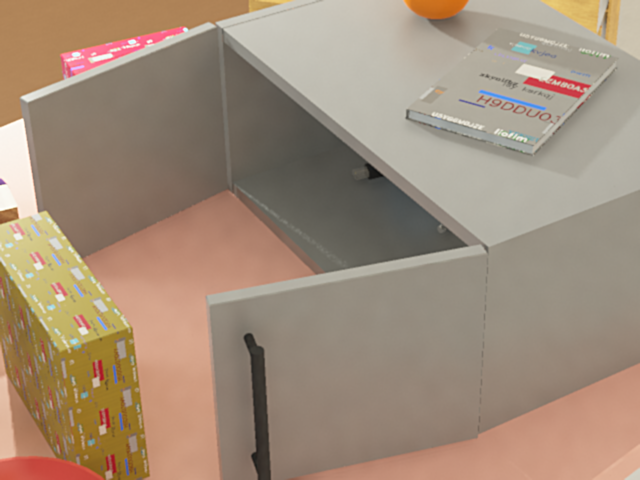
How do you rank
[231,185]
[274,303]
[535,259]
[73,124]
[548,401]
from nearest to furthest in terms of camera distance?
[274,303] → [535,259] → [548,401] → [73,124] → [231,185]

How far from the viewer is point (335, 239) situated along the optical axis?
1536 mm

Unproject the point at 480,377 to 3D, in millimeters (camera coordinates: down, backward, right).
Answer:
(116, -1265, 136)

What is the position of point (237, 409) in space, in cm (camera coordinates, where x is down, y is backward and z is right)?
(13.7, -120.8, -6.7)

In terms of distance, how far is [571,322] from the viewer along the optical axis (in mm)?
1303

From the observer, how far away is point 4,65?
358.6 centimetres

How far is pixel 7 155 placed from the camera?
67.44 inches

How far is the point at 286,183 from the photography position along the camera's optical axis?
162.5cm

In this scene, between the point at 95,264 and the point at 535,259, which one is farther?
the point at 95,264

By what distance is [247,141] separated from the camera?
1.613m

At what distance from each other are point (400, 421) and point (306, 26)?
1.503ft

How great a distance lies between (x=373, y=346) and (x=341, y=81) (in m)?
0.321

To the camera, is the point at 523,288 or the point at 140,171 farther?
the point at 140,171

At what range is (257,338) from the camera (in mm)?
1173

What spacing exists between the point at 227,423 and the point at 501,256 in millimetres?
260

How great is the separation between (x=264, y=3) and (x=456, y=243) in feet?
5.773

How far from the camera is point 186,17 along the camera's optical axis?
3.777 metres

